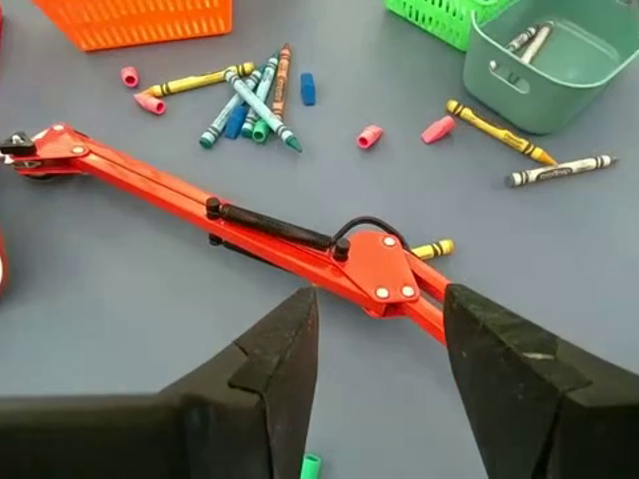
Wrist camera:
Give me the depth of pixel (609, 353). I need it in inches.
9.6 in or so.
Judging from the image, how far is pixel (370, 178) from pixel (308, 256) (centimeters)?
Estimated: 9.3 cm.
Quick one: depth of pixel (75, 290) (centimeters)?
26.8 cm or so.
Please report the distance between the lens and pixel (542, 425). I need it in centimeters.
Maybe 6.1 cm.
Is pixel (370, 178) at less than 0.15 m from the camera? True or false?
false
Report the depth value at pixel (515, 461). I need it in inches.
Roughly 2.8 in.
